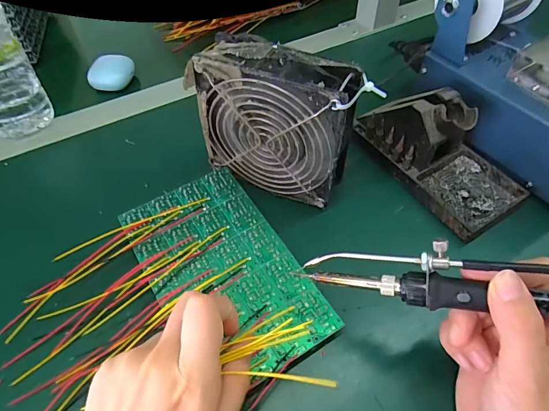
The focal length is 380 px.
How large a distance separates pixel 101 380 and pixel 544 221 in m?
0.36

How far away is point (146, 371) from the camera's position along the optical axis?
189mm

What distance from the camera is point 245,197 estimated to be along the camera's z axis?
1.084 ft

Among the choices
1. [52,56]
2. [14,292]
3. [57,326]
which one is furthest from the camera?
[52,56]

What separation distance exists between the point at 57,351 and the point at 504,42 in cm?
47.1

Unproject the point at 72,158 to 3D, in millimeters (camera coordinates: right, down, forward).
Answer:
(-209, -49, 394)

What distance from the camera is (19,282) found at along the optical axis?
0.34 m

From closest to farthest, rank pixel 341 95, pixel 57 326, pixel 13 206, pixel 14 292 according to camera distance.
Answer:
pixel 341 95 < pixel 57 326 < pixel 14 292 < pixel 13 206

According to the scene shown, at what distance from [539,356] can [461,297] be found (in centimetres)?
4.2

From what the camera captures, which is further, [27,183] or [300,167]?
[27,183]

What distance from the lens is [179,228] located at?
0.31 meters

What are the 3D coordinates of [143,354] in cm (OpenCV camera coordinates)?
(-6.8, 7.8, 19.8)

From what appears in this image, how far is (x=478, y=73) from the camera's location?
34.8 centimetres

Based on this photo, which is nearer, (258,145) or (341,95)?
(341,95)

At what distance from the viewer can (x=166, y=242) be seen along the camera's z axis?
305 millimetres

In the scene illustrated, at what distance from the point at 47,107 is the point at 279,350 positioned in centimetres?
36.1

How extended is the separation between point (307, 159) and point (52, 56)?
0.51m

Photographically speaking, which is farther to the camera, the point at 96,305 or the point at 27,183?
the point at 27,183

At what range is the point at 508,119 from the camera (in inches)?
13.00

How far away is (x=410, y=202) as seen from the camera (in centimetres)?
34.0

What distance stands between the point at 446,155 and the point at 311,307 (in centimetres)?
19.8

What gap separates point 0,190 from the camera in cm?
36.6

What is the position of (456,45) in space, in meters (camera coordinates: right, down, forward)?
(0.162, -0.143, 0.341)
